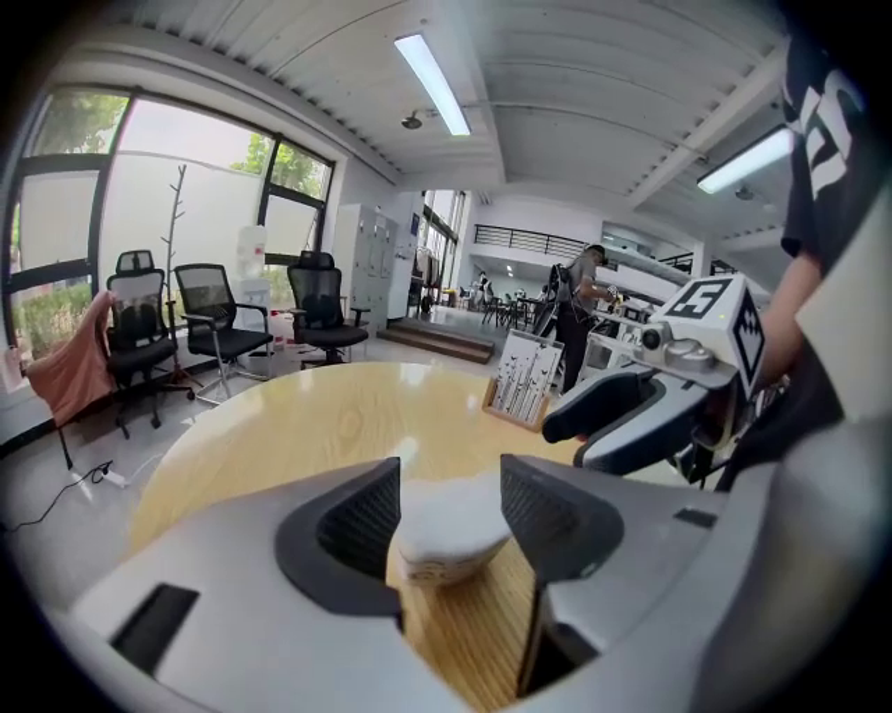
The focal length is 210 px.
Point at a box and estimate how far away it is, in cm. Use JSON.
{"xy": [524, 379], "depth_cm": 33.0}
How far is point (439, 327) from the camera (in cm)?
373.6
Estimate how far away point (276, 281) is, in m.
2.22
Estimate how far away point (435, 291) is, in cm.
493.5
